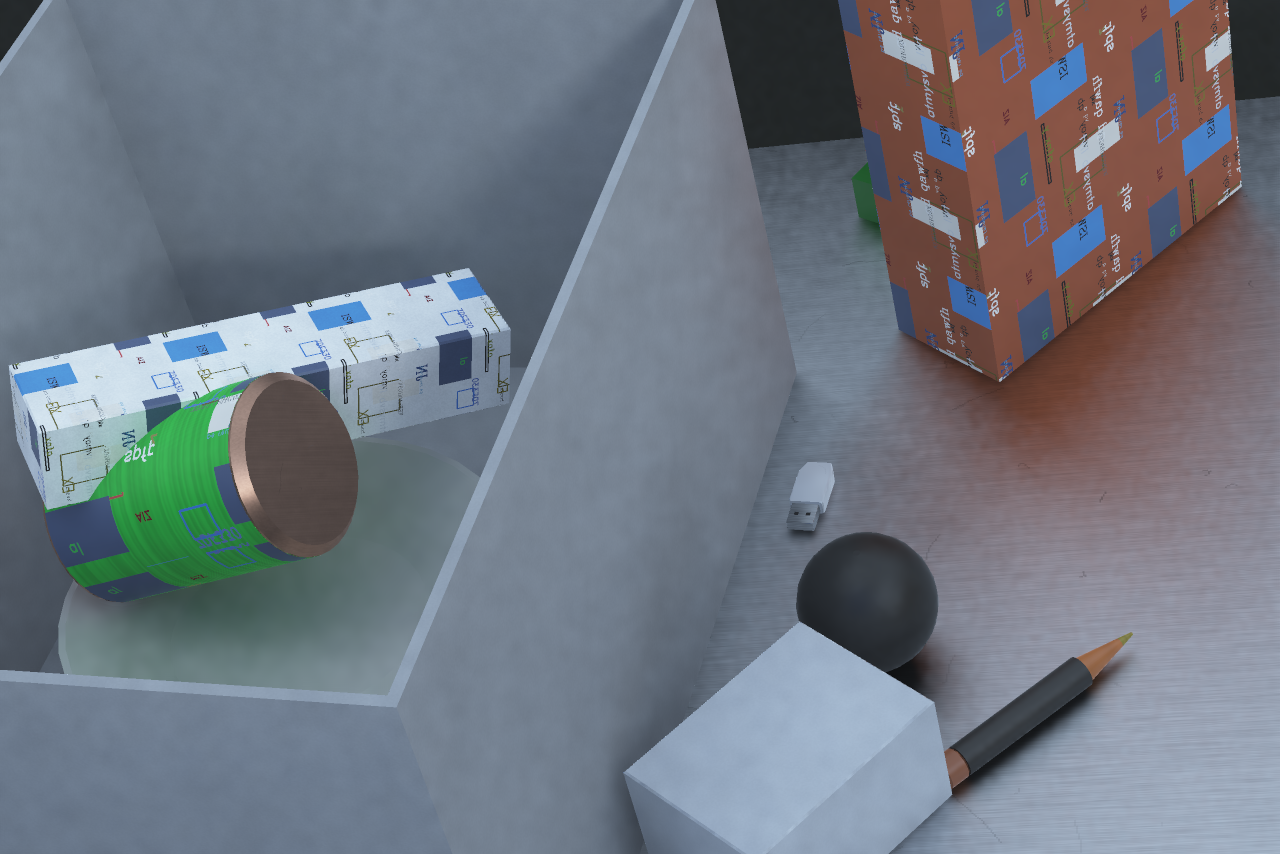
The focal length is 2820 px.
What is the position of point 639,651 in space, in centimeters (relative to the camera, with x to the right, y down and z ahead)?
(0.0, 8.6, 108.4)

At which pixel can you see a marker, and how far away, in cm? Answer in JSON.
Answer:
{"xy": [1027, 711], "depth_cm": 108.9}

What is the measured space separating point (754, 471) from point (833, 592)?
132mm

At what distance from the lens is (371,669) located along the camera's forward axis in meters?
1.122

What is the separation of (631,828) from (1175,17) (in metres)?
0.433

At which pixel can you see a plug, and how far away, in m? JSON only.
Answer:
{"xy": [810, 495], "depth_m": 1.210}

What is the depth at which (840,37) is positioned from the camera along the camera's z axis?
5.814 feet

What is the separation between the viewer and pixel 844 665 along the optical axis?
106.8 centimetres

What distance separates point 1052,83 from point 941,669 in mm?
254

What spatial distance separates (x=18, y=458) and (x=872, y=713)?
1.313 ft

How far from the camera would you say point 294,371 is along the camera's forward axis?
1.122m

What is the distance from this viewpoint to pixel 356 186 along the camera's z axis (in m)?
1.268

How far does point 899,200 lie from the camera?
1225 mm

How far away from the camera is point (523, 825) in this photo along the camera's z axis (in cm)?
97.1

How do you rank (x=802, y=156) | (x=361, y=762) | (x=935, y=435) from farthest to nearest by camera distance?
(x=802, y=156) > (x=935, y=435) > (x=361, y=762)

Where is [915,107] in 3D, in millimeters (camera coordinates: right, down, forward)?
(115, -133, 1174)

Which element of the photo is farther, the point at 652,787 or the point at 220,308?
the point at 220,308

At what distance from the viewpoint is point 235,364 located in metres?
1.124

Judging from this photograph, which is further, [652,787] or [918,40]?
[918,40]
